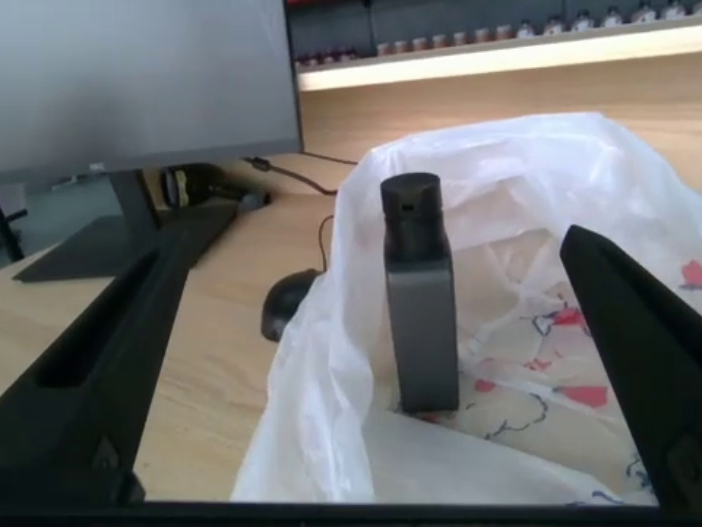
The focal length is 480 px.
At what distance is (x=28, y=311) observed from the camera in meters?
0.528

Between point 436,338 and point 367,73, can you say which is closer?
point 436,338

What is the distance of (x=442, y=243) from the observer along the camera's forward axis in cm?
25.6

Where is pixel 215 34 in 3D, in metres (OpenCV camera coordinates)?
(-0.148, -0.251, 0.524)

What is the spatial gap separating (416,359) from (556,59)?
0.308 m

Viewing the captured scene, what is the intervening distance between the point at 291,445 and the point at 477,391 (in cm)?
14.1

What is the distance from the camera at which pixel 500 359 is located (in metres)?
0.332

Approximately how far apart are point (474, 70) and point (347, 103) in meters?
0.210

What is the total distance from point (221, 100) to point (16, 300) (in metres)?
0.337

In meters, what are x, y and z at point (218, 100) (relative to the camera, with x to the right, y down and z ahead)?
(-0.149, -0.184, 0.540)

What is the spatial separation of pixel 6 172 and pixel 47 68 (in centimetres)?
15.0

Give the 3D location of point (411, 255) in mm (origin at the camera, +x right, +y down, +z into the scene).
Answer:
(32, -4, 252)

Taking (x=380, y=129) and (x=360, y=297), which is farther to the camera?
(x=380, y=129)

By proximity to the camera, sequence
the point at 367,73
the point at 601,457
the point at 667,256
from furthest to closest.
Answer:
the point at 367,73 > the point at 667,256 > the point at 601,457

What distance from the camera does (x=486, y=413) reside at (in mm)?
292

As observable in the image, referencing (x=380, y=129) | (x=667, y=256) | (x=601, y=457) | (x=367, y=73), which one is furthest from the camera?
(x=380, y=129)

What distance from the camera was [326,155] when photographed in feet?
2.199

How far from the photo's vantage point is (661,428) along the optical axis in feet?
0.278

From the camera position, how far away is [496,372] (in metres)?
0.321

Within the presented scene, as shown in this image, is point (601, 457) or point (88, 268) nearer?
point (601, 457)

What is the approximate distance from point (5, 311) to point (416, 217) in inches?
20.49

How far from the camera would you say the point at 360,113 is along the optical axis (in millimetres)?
621

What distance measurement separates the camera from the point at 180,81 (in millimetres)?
544
